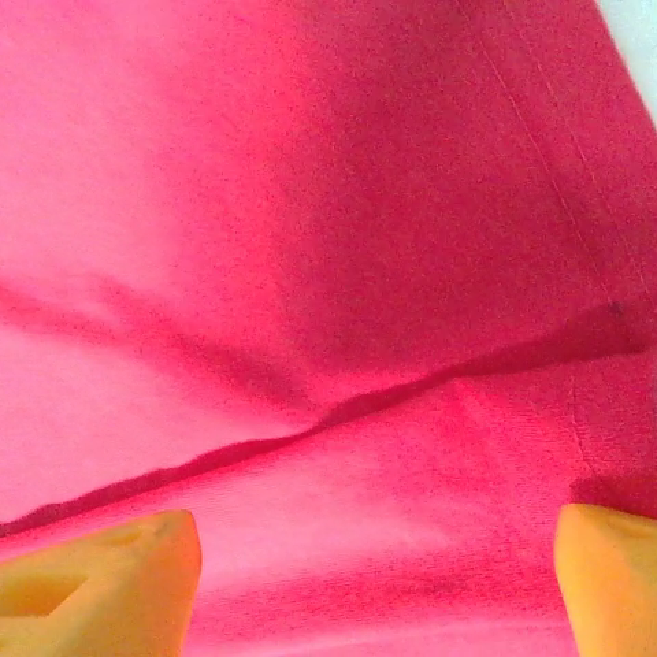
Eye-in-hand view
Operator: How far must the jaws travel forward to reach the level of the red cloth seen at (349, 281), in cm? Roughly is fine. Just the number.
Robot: 4
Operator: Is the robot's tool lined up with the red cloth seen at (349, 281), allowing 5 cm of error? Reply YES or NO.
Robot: YES
